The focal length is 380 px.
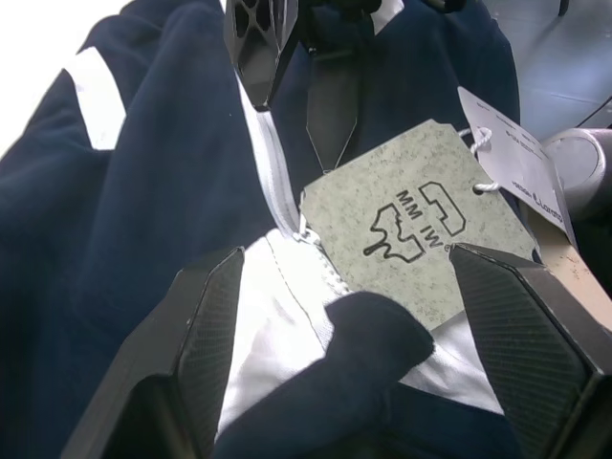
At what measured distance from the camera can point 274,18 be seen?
0.134 m

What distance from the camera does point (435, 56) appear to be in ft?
0.685

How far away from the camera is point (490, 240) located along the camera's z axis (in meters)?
0.149

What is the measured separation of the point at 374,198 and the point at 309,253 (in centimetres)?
3.7

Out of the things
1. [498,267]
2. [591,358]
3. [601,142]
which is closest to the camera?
[591,358]

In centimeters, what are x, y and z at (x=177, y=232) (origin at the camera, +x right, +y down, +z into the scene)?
(-5.5, 0.1, 16.2)

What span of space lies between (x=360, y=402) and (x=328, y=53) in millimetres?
161

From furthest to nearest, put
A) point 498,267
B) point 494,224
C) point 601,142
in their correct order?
point 601,142 → point 494,224 → point 498,267

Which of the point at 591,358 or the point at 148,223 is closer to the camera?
the point at 591,358

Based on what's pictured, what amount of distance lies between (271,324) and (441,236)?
75 millimetres

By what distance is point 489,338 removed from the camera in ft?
0.277

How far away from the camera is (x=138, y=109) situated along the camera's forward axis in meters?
0.185

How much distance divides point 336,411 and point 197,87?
0.558 ft

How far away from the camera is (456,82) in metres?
0.204

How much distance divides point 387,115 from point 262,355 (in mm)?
135

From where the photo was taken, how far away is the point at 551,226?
0.587 feet

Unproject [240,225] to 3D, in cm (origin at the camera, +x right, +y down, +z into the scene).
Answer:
(-2.9, -0.3, 16.5)

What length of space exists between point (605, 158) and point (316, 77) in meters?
0.290

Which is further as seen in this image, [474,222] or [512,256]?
[474,222]

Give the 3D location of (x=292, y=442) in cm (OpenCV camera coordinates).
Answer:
(-0.4, 6.7, 11.9)

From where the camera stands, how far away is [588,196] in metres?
0.343

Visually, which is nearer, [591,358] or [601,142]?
[591,358]

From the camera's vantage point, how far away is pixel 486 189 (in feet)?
0.513
